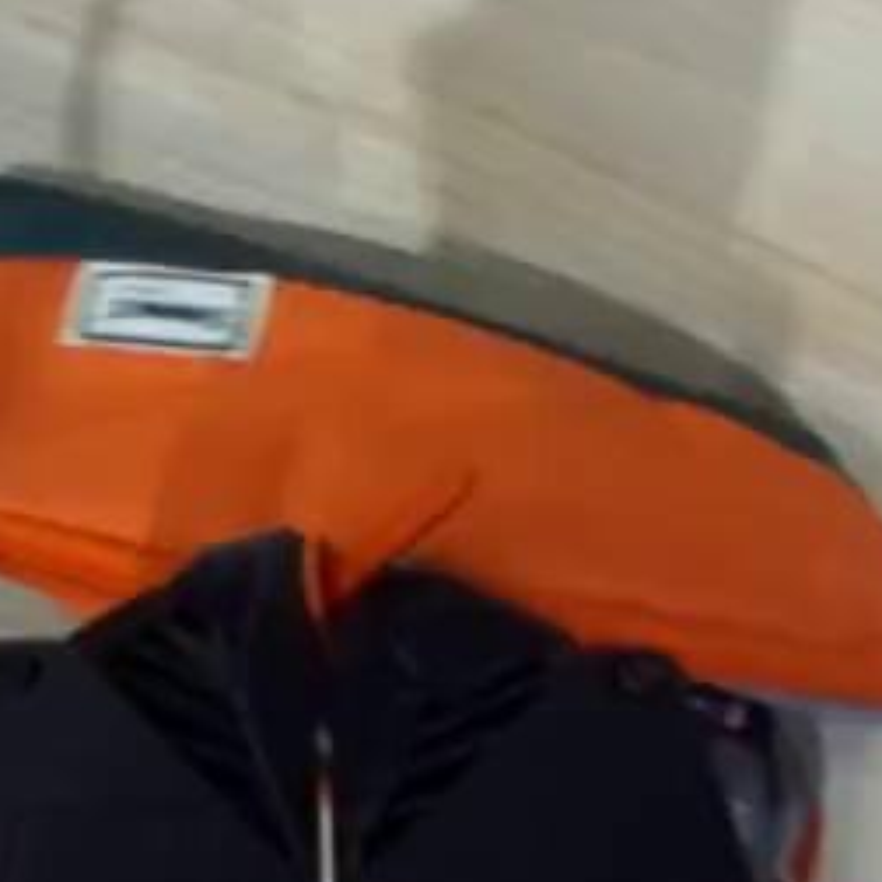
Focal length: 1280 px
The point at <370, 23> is 0 mm above the table.
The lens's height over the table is 283 mm.
